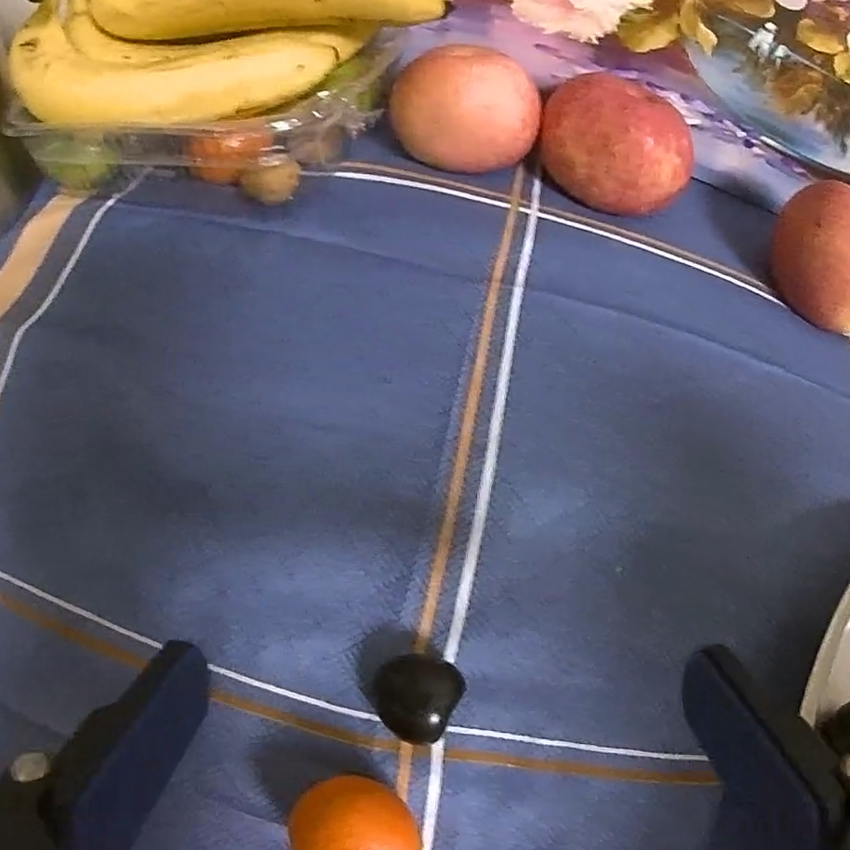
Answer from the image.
Before I do anything, I need to know how wide the small dark fruit near (418, 690) is. Answer: ~23 millimeters
Tell me the distance from the camera to the orange near (350, 829). Answer: ~121 millimeters
Quick check: how far is the small dark fruit near (418, 690) from the orange near (350, 829)? Answer: ~43 millimeters
